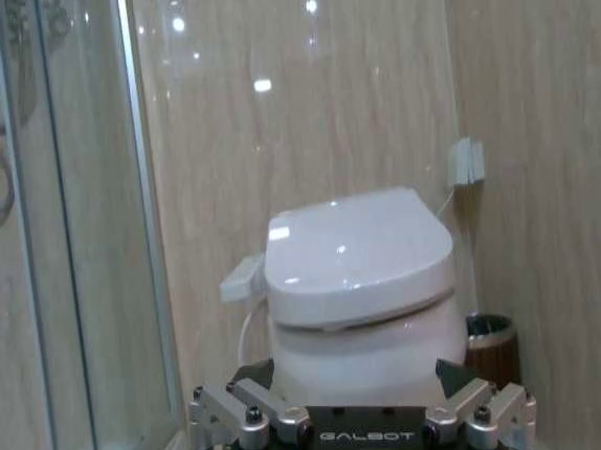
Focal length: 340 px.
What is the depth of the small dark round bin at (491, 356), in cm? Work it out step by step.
Real span ≈ 19.3 cm
Edge pixels: (488, 314), (494, 382)
Span in pixels = √((494 − 488)² + (382 − 314)²) = 68 px
Depth = focal length × real span ÷ span in pixels = 340 × 19.3 ÷ 68 = 96.5 cm
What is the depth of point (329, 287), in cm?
49.2
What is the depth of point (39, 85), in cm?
73.3
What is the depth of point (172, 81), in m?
1.149
